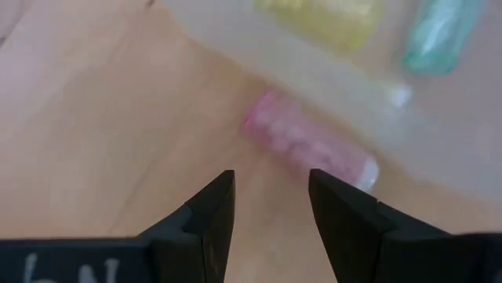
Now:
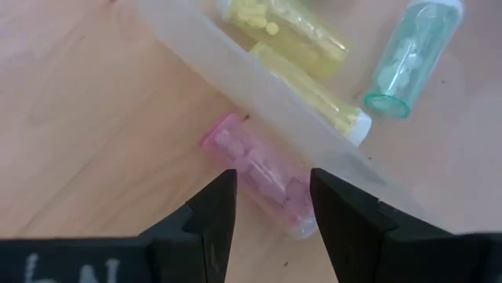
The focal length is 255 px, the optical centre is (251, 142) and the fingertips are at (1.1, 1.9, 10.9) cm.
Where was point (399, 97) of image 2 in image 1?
[441, 49]
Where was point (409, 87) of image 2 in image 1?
[451, 39]
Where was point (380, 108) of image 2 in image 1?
[420, 66]
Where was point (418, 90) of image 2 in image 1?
[462, 41]
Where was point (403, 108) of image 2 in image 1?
[446, 64]
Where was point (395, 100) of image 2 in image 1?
[436, 55]
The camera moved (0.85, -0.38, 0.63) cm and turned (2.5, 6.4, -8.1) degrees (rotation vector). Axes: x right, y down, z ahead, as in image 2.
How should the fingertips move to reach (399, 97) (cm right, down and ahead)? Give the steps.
Match in image 1: (441, 49)
Lens distortion: small
Without the rotation = (441, 49) rotated by (-2.5, -6.4, 8.1) degrees = (407, 91)
Disparity in x = 407 − 399 = 8 px, too small to triangulate
Depth ≈ 12.7 cm
Right of the camera = (x − centre x) × depth ÷ focal length = (399 − 251) × 12.7 ÷ 255 = 7.4 cm
Down from the camera = (y − centre y) × depth ÷ focal length = (97 − 142) × 12.7 ÷ 255 = -2.2 cm
Offset = (right, down, depth) − fingertips = (7.4, -2.2, 12.7) − (1.1, 1.9, 10.9) = (6.3, -4.1, 1.8) cm
Between the fingers? no
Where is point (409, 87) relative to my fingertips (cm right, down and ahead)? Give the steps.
Match in image 1: (451, 39)
Lens distortion: small
Without the rotation = (451, 39) rotated by (-2.5, -6.4, 8.1) degrees = (417, 84)
Disparity in x = 417 − 409 = 8 px, too small to triangulate
Depth ≈ 12.8 cm
Right of the camera = (x − centre x) × depth ÷ focal length = (409 − 251) × 12.8 ÷ 255 = 7.9 cm
Down from the camera = (y − centre y) × depth ÷ focal length = (87 − 142) × 12.8 ÷ 255 = -2.8 cm
Offset = (right, down, depth) − fingertips = (7.9, -2.8, 12.8) − (1.1, 1.9, 10.9) = (6.8, -4.7, 1.9) cm
Between the fingers? no
